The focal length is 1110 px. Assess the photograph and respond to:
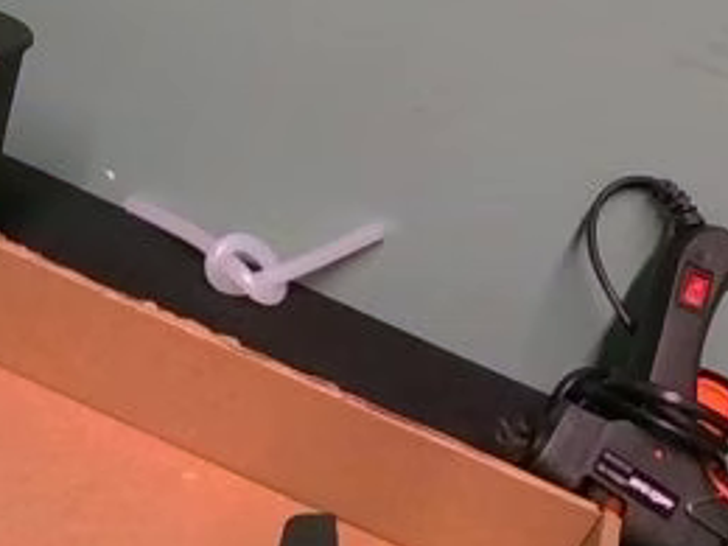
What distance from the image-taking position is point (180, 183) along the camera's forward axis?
0.43m

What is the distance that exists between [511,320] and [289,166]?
9.8cm

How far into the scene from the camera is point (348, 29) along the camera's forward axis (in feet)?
1.24

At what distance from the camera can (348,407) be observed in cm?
31.0

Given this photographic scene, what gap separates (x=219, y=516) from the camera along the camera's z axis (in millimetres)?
314

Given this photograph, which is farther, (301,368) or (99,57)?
(99,57)

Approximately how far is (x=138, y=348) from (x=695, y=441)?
0.537ft

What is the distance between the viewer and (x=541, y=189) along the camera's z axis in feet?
1.24

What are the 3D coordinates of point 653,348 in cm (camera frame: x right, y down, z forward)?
(9.0, 2.3, 33.4)

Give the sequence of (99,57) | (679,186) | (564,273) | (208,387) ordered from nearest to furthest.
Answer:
(208,387)
(679,186)
(564,273)
(99,57)

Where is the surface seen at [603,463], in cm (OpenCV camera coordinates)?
(7.1, 5.6, 32.2)

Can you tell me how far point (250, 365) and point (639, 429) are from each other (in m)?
0.12

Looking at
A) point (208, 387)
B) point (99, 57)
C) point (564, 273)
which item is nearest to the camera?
point (208, 387)

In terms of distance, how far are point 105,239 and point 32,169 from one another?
0.05 m

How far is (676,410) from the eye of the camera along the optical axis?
32.3 cm

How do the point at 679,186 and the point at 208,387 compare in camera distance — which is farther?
the point at 679,186

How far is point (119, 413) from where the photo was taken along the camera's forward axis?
334 mm

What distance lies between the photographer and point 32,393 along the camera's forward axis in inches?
13.21

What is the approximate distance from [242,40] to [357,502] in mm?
169

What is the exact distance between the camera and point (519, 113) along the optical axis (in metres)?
0.37

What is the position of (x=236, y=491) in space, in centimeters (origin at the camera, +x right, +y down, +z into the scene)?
(-3.5, 6.2, 32.5)

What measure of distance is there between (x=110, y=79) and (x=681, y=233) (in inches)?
8.48
